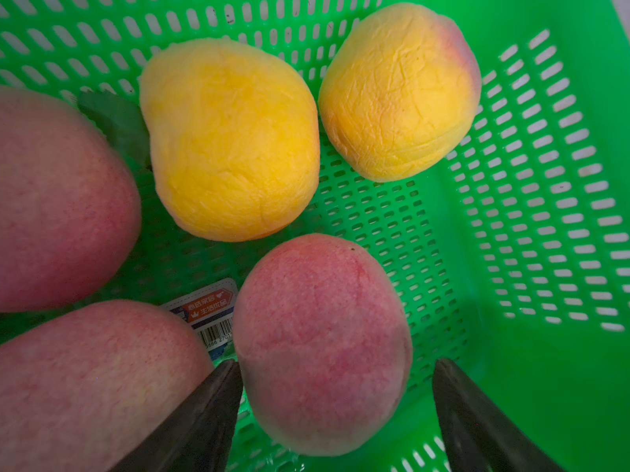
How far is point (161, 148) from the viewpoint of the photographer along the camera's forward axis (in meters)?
0.09

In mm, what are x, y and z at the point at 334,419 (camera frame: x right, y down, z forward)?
(7, 56, 87)

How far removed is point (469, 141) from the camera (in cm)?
15.3

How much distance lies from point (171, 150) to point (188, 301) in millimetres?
83

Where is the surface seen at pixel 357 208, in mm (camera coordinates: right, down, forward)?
(27, -16, 161)

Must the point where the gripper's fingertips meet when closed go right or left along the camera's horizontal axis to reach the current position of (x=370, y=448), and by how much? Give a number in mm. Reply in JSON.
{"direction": "right", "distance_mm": 25}

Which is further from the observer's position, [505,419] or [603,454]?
[603,454]

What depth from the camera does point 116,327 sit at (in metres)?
0.09

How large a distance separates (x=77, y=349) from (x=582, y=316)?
21.0 cm

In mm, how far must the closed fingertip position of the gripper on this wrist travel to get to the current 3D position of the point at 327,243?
45

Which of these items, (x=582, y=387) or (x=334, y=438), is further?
(x=582, y=387)

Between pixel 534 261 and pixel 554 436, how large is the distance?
0.08 meters

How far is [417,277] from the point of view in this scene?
0.541 feet

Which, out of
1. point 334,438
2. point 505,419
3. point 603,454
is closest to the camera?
point 505,419

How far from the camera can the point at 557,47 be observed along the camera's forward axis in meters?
0.11

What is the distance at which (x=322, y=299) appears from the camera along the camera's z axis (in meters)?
0.09

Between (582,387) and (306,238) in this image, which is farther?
(582,387)

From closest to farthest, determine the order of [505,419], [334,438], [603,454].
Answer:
[505,419]
[334,438]
[603,454]

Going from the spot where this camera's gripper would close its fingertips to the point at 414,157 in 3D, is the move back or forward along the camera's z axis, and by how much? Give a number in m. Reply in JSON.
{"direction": "forward", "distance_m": 0.021}

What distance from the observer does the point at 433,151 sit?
0.382 ft

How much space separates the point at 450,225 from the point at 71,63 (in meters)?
0.20

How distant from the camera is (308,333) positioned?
89mm

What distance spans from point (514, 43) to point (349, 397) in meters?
0.16

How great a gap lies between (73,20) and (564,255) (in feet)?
0.74

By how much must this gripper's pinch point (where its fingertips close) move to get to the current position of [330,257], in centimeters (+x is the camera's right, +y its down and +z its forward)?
(-0.1, -4.0, 0.2)

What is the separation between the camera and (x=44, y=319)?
13.1 centimetres

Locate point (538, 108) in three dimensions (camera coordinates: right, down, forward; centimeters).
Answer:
(10.9, -5.8, 11.9)
